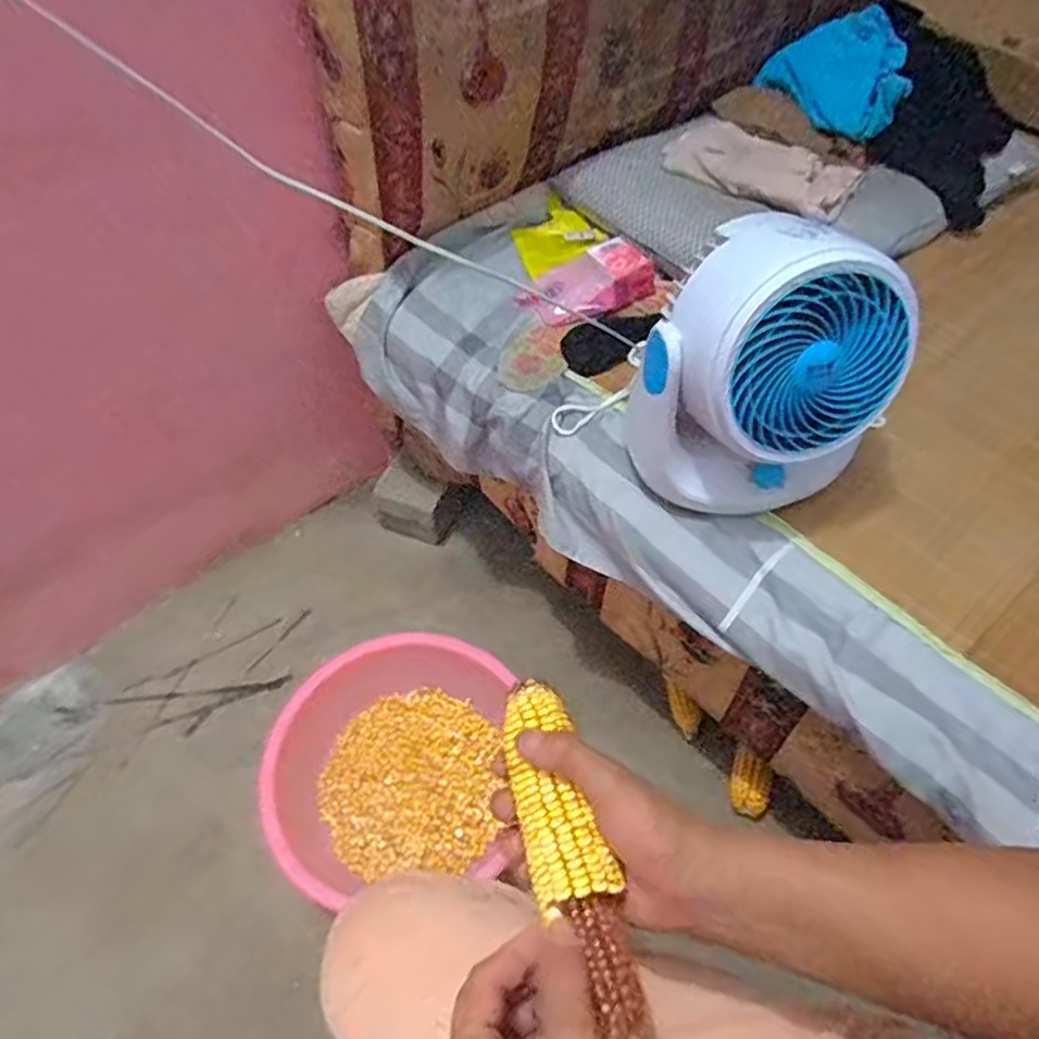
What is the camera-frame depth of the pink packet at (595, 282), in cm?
90.4
